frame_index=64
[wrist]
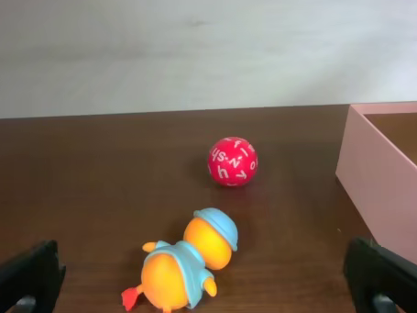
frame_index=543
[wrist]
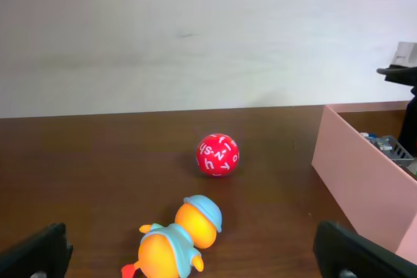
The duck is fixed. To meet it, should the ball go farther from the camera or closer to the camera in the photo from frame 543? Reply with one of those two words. closer
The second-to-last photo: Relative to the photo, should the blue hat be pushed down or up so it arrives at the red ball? up
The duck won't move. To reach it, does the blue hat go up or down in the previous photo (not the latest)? down
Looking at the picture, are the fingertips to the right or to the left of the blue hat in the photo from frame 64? left
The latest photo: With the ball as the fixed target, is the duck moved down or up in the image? up
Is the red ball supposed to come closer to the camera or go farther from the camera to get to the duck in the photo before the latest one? closer
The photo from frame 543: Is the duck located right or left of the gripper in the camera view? left
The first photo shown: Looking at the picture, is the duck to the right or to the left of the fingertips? left
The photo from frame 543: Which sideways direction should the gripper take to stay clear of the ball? left
